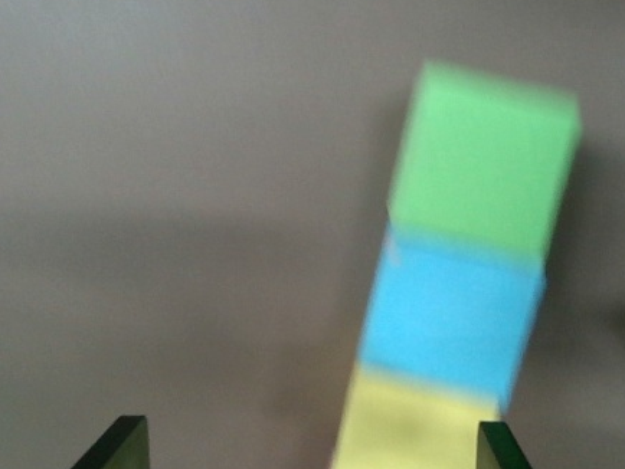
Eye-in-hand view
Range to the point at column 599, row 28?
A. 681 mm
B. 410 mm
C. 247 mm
C. 247 mm
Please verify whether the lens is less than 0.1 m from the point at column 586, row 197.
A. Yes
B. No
B. No
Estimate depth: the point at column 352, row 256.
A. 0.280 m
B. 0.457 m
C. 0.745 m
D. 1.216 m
A. 0.280 m
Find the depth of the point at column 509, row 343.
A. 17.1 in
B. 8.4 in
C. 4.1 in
B. 8.4 in
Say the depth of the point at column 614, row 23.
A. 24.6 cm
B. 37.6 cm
A. 24.6 cm
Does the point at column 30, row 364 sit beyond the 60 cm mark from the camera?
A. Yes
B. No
B. No
